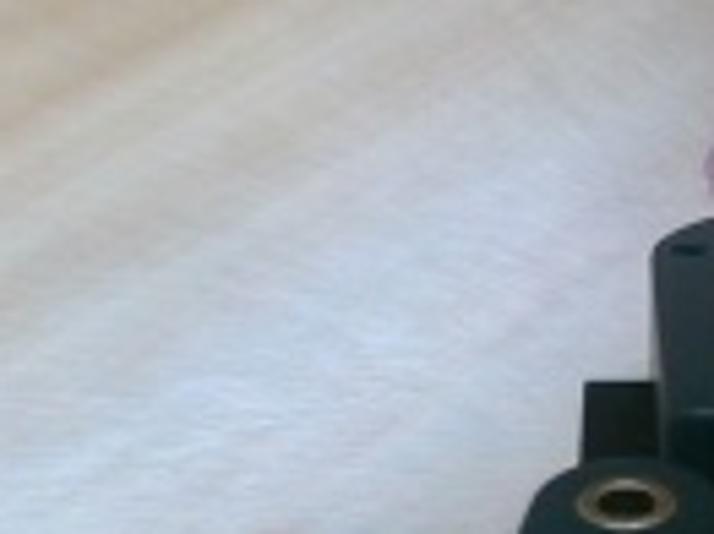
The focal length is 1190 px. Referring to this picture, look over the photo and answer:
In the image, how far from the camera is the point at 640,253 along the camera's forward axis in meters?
0.13

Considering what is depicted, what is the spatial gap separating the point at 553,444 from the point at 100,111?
0.06 meters

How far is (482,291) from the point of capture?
13.2 cm

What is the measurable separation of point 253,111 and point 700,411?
0.259 feet

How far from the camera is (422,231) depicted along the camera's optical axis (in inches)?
5.35

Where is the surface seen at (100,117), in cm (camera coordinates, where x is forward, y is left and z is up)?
(14.5, 2.7, 1.7)

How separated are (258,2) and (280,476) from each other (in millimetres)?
62

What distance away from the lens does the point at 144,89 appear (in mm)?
147

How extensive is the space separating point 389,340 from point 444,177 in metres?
0.02

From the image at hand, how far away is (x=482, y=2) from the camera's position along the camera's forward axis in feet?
0.50

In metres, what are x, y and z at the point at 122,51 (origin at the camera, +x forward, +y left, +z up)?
(0.150, 0.026, 0.025)

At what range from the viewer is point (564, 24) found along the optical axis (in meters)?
0.15

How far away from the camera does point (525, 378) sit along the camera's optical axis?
0.414 ft

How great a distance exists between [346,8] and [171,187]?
0.03m

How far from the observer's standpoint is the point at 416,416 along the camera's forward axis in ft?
0.41

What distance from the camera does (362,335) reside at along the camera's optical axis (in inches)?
5.11

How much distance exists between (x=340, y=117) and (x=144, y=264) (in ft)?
0.09

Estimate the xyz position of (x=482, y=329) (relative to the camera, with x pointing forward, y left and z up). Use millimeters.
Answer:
(130, -14, -7)
